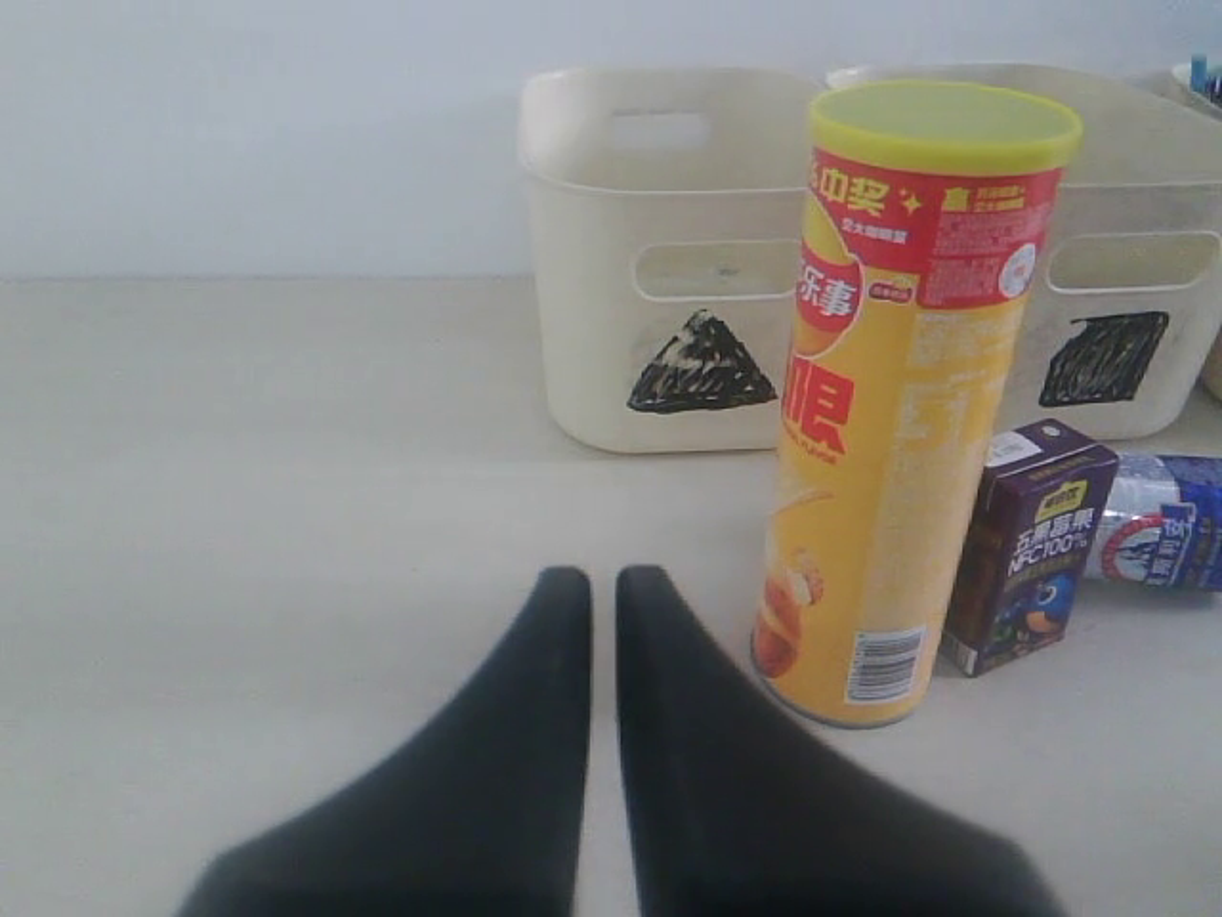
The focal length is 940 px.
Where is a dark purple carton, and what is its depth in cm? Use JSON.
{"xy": [1041, 497], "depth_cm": 31.0}
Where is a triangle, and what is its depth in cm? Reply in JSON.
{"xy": [701, 371], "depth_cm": 45.2}
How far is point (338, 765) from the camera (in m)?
0.323
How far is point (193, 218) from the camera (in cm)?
65.8
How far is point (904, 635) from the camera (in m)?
0.312
